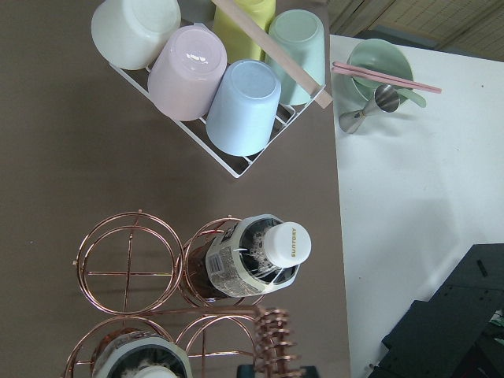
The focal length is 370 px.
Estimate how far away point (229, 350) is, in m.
0.454
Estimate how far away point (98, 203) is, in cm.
44.4
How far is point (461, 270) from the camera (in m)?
0.637
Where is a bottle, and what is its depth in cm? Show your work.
Location: (254, 259)
Endpoints: (241, 221), (257, 294)
Span in the image = sqrt((257 - 241)^2 + (294 - 221)^2) = 75 px
Physical span ≈ 6.2 cm
Depth = focal length * physical span / span in the image = 370 * 6.2 / 75 = 30.6 cm
